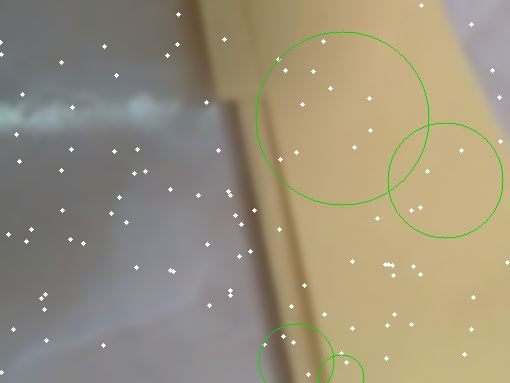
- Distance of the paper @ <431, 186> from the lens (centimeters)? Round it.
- 10 cm
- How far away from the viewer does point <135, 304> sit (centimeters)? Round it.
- 8 cm
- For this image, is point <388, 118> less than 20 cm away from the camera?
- Yes
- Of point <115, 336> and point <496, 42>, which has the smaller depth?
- Point <115, 336>
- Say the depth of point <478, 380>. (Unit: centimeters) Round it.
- 11 cm
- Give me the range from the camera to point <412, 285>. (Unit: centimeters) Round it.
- 10 cm
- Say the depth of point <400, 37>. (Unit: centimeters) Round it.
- 10 cm
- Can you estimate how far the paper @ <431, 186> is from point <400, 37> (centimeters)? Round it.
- 2 cm
